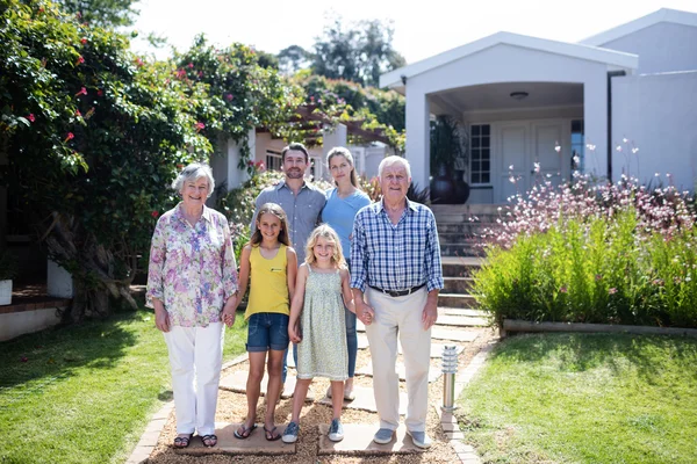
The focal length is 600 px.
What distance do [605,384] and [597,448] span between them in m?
1.08

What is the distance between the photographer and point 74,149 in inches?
265

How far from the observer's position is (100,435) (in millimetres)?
3814

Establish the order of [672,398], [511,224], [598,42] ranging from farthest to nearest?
[598,42] → [511,224] → [672,398]

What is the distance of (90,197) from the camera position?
22.2 feet

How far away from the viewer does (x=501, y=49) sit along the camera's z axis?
11.2 metres

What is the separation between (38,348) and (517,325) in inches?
191

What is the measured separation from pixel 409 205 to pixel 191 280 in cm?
141

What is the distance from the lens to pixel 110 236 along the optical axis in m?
6.96

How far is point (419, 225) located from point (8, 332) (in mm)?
5238

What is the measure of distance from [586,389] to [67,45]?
19.6 ft

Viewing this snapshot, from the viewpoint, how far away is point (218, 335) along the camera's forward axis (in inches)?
146

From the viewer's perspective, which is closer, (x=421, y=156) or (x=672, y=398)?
(x=672, y=398)

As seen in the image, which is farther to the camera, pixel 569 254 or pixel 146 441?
pixel 569 254

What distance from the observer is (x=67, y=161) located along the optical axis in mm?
5863

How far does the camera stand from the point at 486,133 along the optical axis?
14.5 metres

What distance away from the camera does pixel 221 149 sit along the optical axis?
33.8 ft

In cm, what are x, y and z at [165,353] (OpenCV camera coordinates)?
(-179, 119, 584)

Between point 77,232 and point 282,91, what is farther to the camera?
point 282,91

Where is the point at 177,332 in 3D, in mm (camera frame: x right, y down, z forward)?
(-1039, 609, 3623)

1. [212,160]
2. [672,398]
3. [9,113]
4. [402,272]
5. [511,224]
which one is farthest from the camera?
[212,160]

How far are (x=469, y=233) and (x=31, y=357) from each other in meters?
7.31

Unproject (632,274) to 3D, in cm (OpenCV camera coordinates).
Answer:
(278, 41, 585)
